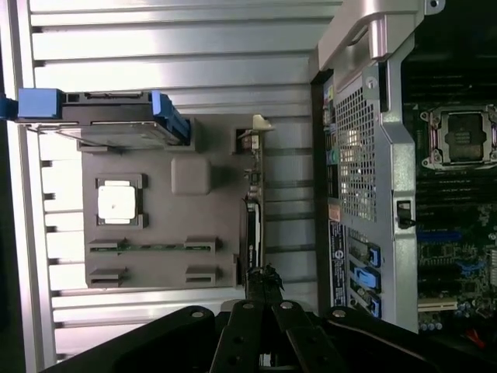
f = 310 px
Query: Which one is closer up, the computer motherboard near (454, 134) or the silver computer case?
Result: The silver computer case
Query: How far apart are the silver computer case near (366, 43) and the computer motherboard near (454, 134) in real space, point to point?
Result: ~19.2 centimeters
